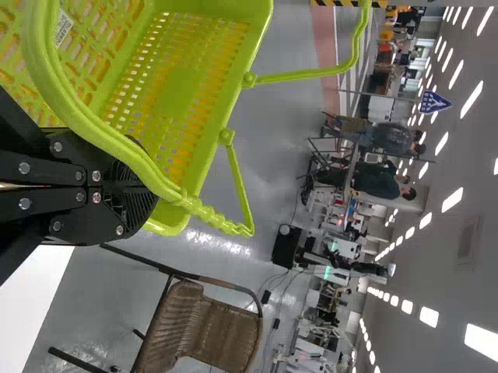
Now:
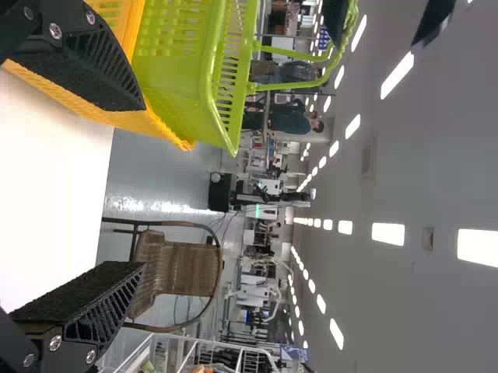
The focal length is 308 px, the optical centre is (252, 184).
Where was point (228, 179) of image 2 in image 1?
[297, 234]
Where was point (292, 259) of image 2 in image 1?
[360, 333]
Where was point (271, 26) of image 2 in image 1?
[371, 85]
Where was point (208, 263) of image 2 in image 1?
[245, 335]
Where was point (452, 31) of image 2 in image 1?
out of view
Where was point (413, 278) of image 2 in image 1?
out of view
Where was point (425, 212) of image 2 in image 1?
out of view
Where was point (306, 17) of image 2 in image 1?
[411, 80]
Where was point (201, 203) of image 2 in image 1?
[264, 254]
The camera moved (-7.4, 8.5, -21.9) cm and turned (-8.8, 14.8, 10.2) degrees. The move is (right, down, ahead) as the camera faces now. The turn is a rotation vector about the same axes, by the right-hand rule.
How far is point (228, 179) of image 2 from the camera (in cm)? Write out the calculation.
Same point in image 1: (297, 234)
Lens distortion: small
Corrected for the turn = (297, 234) rotated by (8.8, -14.8, -10.2) degrees = (221, 185)
Parallax in x = 221 - 228 = -7 px, too small to triangulate
Estimated depth ≈ 459.4 cm
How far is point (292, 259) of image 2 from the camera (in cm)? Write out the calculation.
Same point in image 1: (360, 333)
Lens distortion: small
Corrected for the turn = (360, 333) rotated by (8.8, -14.8, -10.2) degrees = (291, 259)
Parallax in x = 291 - 292 = -1 px, too small to triangulate
Estimated depth ≈ 863.8 cm
